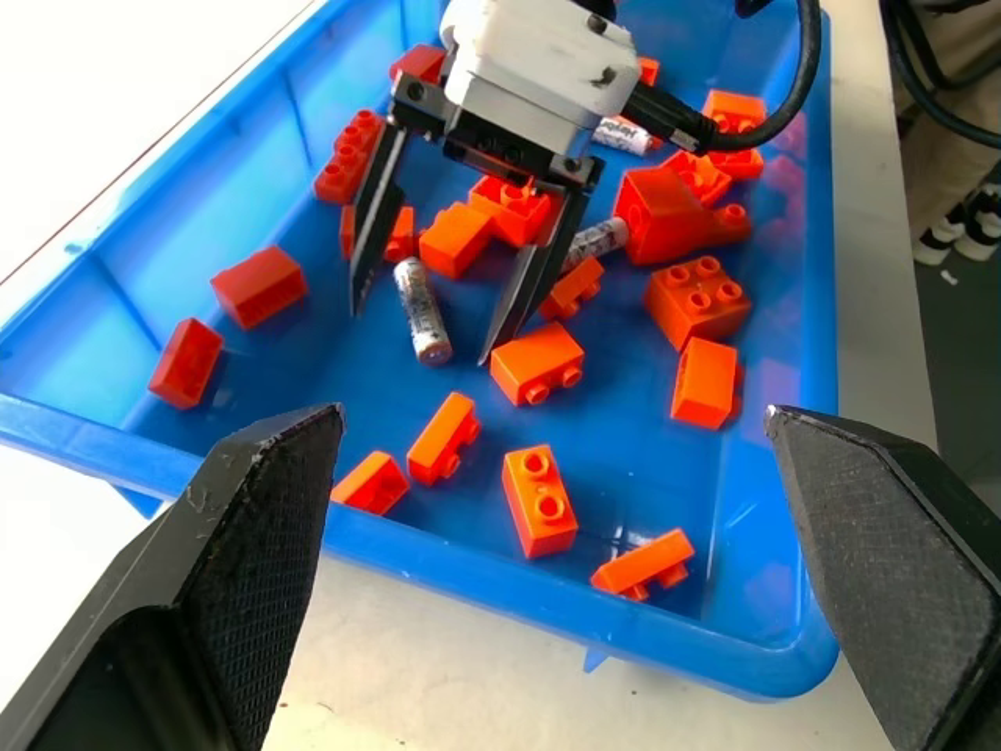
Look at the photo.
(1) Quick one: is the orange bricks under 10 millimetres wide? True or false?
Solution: false
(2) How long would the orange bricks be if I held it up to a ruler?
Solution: about 32 millimetres
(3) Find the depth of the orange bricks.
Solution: about 218 millimetres
